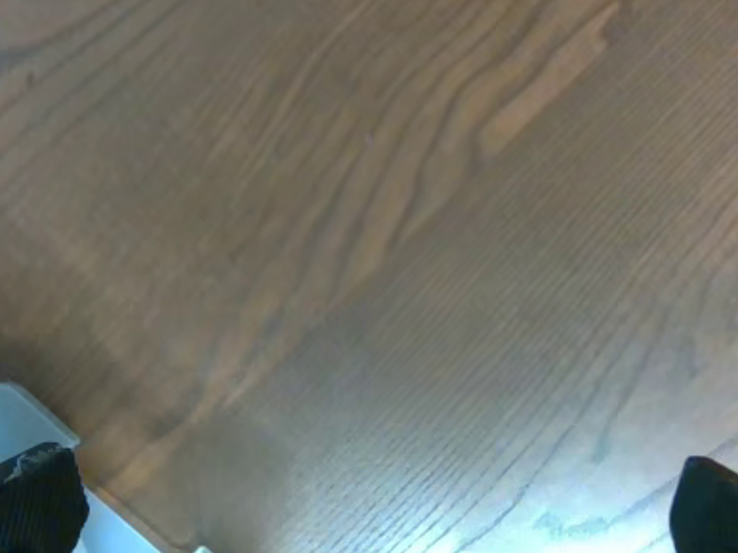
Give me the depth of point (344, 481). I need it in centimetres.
Looks like 38.7 centimetres.
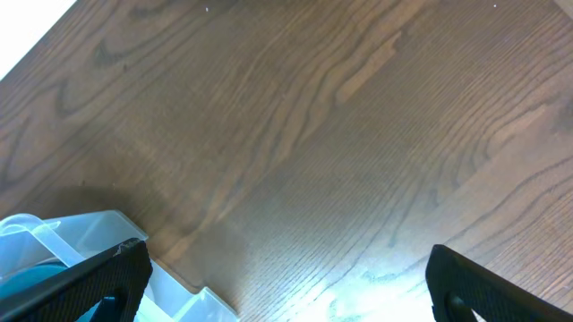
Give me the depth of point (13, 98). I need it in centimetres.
Looks like 40.9 centimetres.
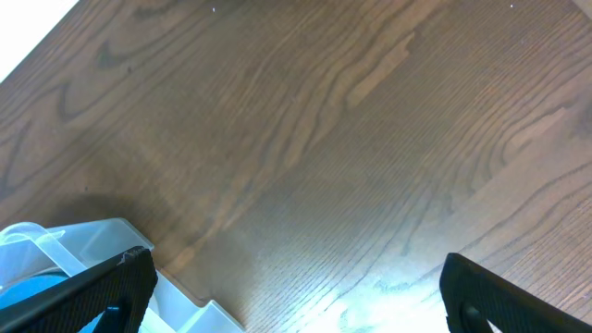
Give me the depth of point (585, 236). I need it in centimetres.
Looks like 36.0 centimetres.
